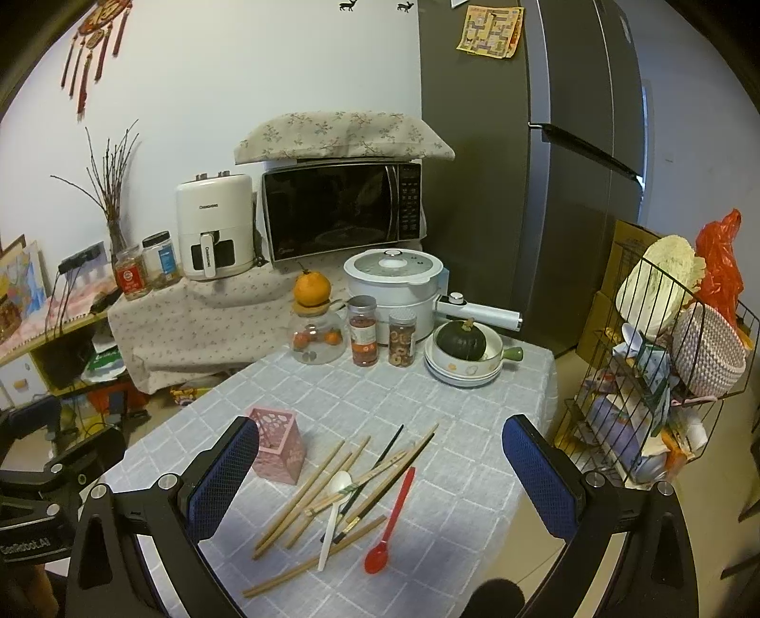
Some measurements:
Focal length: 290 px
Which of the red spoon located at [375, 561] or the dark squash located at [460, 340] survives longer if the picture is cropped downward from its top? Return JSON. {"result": "the red spoon"}
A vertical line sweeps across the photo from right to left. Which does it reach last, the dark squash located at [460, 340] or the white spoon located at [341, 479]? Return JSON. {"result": "the white spoon"}
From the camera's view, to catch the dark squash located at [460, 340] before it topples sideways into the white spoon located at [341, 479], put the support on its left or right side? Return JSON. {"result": "left"}
